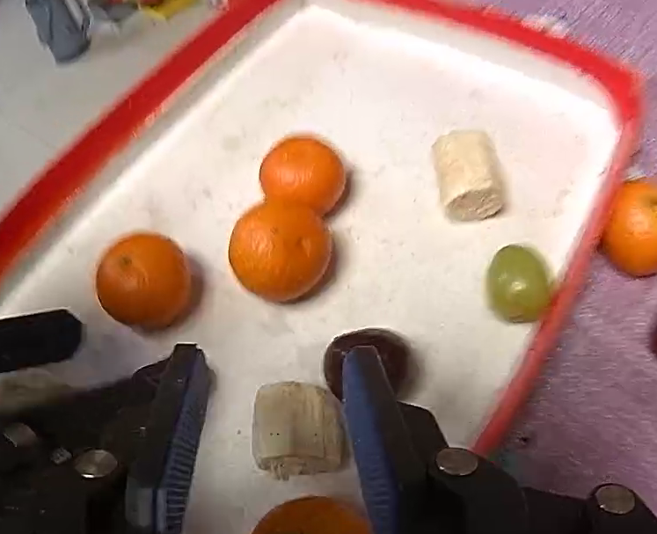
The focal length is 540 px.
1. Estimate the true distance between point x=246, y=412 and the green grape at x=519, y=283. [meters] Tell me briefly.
Going straight from point x=246, y=412 to the green grape at x=519, y=283 covers 0.101 meters.
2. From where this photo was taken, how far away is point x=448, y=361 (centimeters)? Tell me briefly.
Point x=448, y=361 sits 18.2 centimeters from the camera.
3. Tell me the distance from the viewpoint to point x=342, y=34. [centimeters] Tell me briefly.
The camera sees point x=342, y=34 at a depth of 27.7 centimeters.
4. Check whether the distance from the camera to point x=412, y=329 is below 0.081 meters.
no
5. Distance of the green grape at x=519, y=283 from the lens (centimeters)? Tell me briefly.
Measured from the camera, the green grape at x=519, y=283 is 17.3 centimeters away.
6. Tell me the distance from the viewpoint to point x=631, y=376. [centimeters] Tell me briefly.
In this image, the depth of point x=631, y=376 is roughly 16.7 centimeters.
